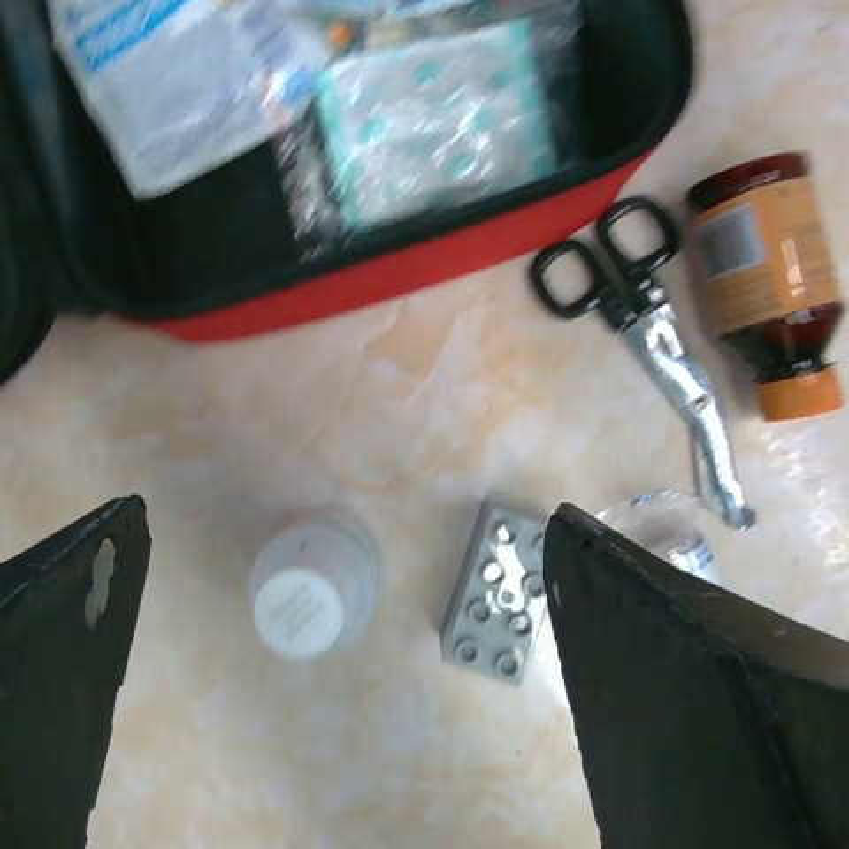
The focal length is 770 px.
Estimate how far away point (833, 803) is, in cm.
6.1
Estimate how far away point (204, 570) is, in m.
0.345
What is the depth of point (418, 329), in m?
0.336
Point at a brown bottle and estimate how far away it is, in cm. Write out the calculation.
Pixel: (775, 296)
Endpoints: (741, 165), (806, 415)
Apparent size = √((806 − 741)² + (415 − 165)²) = 258 px
Real size ≈ 9.7 cm
Distance = focal length × real size ÷ apparent size = 770 × 9.7 ÷ 258 = 28.9 cm
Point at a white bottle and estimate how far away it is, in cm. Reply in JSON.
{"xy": [312, 582], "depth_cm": 24.0}
